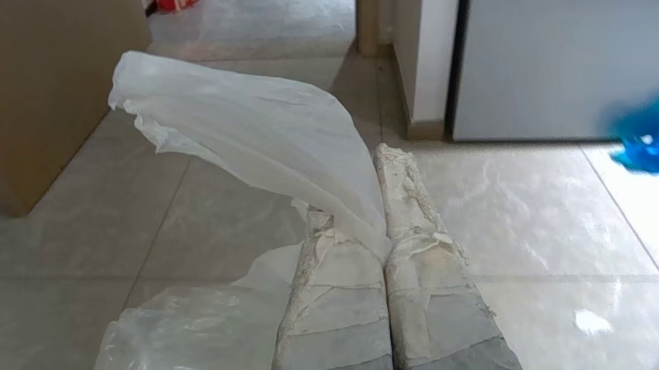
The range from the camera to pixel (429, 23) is 1.3 m.
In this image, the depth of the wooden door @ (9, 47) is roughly 1.2 m.
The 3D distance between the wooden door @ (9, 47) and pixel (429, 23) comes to 1.1 m.
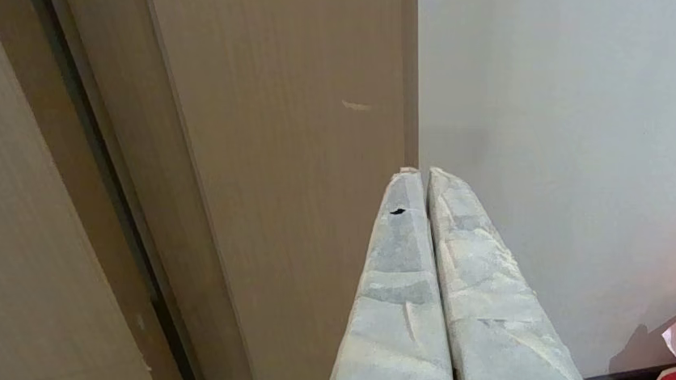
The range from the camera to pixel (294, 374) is 0.6 m.
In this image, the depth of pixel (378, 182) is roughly 0.5 m.
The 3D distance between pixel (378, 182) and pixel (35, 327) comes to 0.3 m.
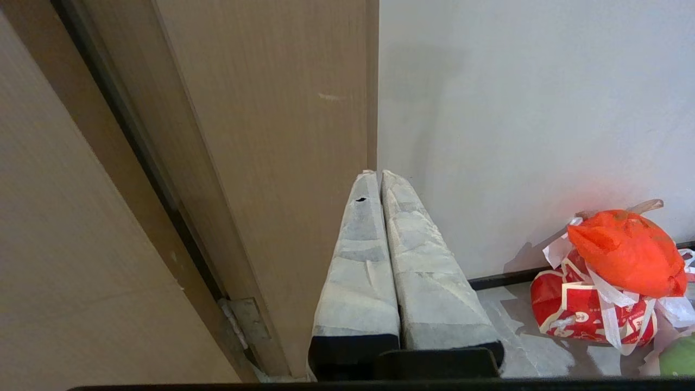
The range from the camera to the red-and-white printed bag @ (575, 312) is 0.7 m.
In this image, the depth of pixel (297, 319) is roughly 0.6 m.
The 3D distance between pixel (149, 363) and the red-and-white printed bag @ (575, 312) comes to 0.8 m.
